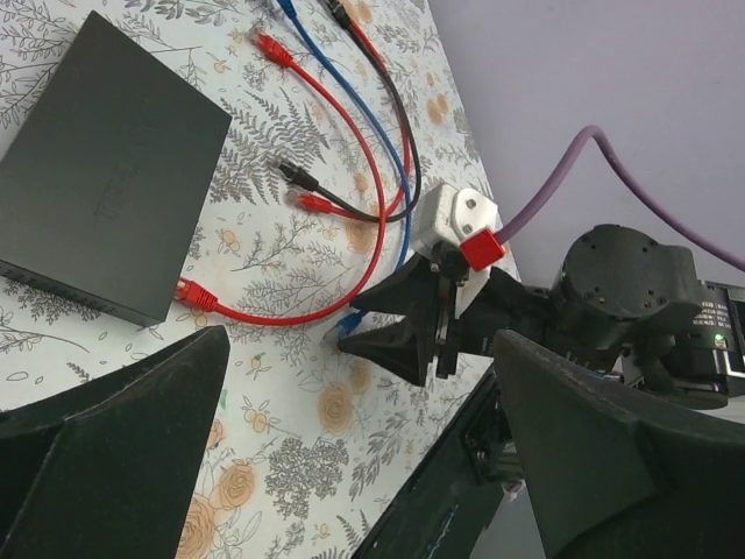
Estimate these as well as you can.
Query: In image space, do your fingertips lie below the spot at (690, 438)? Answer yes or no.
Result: No.
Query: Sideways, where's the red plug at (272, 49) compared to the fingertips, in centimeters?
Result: 7.9 cm to the left.
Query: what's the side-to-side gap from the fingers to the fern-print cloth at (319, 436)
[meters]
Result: 0.034 m to the left.
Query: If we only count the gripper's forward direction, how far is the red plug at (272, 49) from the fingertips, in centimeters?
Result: About 32.7 cm.
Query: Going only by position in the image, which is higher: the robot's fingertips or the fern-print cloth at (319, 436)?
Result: The robot's fingertips.
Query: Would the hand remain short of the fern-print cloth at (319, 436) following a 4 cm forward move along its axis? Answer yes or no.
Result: Yes.
